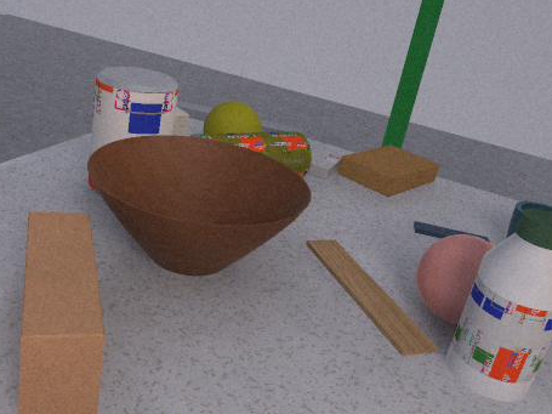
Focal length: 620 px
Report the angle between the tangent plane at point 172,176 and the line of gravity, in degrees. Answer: 37°
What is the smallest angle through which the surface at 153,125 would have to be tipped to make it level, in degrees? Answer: 90°
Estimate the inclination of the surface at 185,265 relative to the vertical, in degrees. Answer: 40°
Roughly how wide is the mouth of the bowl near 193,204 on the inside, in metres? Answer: 0.167 m
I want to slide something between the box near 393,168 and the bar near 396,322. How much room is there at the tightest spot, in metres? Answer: 0.157 m
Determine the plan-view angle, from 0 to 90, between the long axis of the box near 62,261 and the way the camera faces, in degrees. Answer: 24°
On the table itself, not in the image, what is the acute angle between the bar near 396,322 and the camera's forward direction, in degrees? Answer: 28°
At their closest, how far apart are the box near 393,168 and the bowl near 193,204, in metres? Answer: 0.206 m
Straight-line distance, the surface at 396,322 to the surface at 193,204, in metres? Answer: 0.193 m
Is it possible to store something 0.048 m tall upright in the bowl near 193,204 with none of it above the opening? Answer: Yes
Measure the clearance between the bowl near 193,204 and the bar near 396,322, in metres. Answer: 0.059 m
